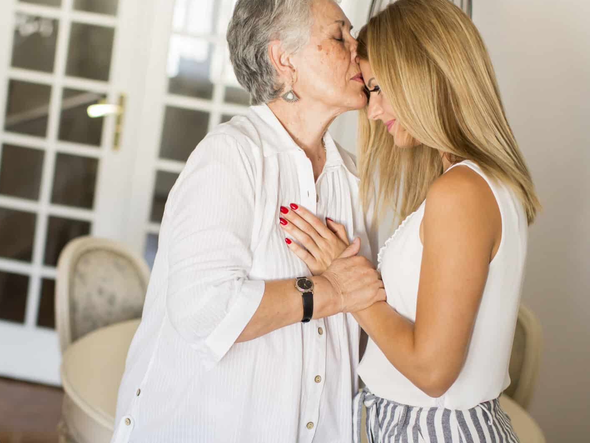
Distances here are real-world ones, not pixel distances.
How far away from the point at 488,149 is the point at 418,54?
22cm

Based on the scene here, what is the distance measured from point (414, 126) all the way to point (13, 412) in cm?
270

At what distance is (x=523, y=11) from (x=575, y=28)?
23cm

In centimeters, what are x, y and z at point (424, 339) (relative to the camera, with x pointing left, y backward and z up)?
(-22, -128, -20)

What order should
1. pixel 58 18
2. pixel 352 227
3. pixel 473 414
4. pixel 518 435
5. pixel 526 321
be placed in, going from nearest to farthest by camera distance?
pixel 473 414, pixel 352 227, pixel 518 435, pixel 526 321, pixel 58 18

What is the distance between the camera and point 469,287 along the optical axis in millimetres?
1256

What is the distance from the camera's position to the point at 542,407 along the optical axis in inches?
135

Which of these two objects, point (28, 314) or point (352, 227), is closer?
point (352, 227)

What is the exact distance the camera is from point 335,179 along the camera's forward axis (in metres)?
1.61

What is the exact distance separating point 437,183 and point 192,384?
0.57 meters

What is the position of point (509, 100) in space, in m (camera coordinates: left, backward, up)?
(-0.92, -3.29, 0.52)

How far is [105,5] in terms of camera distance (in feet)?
11.9

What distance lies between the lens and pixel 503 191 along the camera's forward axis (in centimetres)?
131

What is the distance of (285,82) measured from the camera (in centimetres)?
156

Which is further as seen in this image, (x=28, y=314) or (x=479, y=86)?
(x=28, y=314)

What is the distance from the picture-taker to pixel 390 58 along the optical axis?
4.66 feet

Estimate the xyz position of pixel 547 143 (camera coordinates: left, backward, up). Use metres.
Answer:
(-1.08, -3.29, 0.33)

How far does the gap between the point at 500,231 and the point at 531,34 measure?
2.22 meters

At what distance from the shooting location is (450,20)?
1.40 metres

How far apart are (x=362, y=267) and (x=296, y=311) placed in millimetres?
176

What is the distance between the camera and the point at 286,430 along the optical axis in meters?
1.37

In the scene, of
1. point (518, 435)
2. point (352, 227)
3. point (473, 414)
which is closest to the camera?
point (473, 414)

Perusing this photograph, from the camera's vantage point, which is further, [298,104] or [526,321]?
[526,321]
